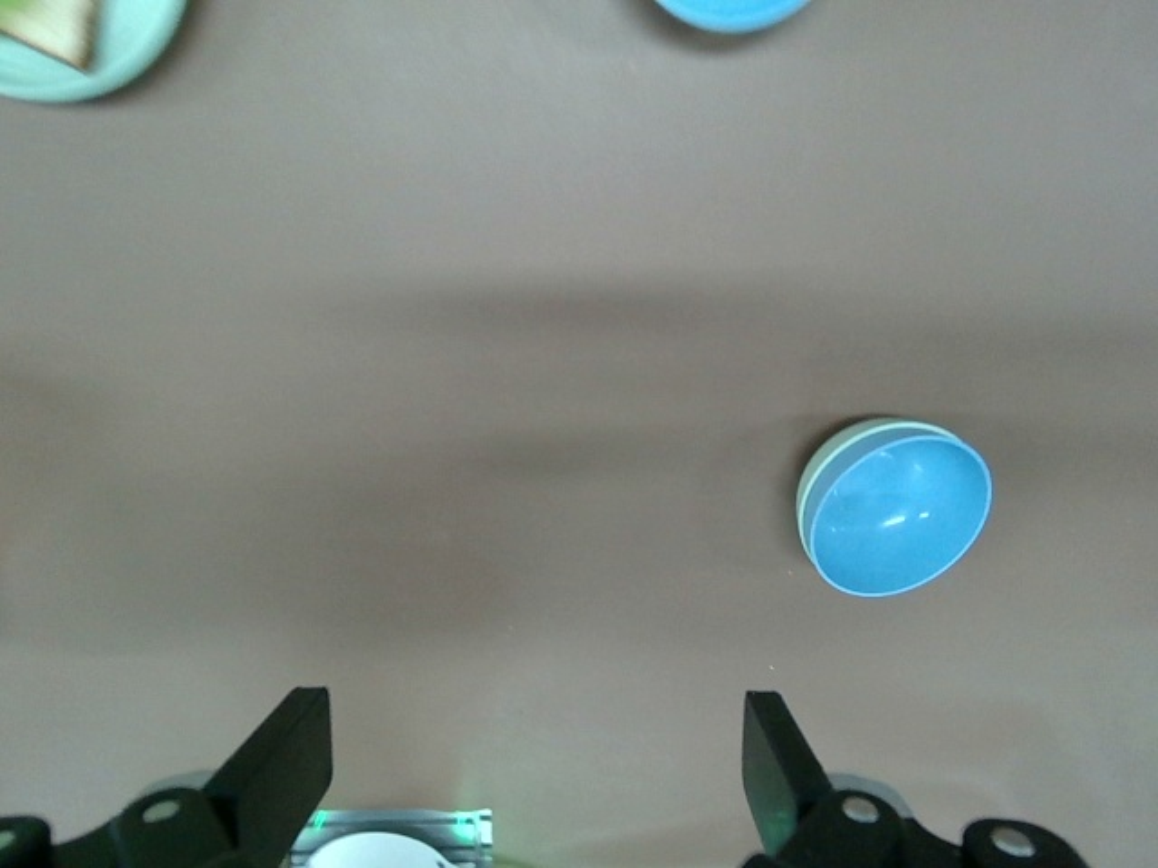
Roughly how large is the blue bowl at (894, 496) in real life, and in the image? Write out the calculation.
Real span: about 13.4 cm
Edges: (798, 508), (988, 508)
Span in the image = 988 - 798 = 190 px
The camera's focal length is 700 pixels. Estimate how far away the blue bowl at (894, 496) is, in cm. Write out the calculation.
Depth = focal length * real span / span in the image = 700 * 13.4 / 190 = 49.4 cm
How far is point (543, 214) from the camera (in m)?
0.468
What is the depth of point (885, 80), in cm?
44.8
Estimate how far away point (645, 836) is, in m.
0.692
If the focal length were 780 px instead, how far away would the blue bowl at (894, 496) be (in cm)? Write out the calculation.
Depth = focal length * real span / span in the image = 780 * 13.4 / 190 = 55.0 cm
